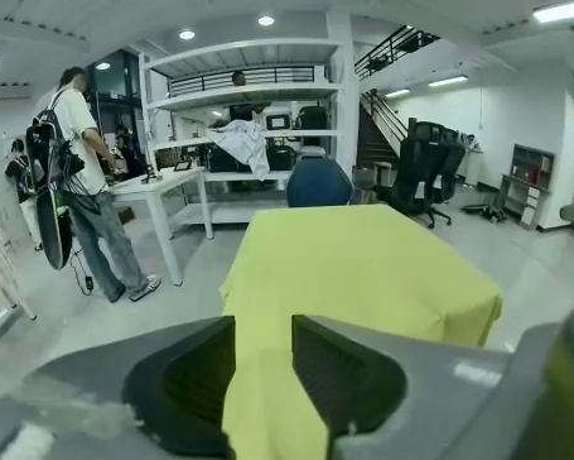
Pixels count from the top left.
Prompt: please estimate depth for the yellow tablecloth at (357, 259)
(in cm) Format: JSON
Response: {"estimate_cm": 49}

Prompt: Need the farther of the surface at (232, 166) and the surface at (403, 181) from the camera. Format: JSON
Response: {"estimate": "surface at (232, 166)"}

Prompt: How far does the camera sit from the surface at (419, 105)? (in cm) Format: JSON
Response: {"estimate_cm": 425}

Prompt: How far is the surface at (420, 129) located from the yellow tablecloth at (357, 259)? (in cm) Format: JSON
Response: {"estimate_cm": 147}

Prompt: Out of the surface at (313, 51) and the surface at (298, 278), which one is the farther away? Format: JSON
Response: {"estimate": "surface at (313, 51)"}

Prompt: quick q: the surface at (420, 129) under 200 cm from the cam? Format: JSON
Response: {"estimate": true}

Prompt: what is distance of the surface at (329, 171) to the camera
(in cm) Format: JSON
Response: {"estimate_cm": 119}

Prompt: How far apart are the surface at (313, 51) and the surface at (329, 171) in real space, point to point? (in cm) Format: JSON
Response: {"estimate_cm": 132}

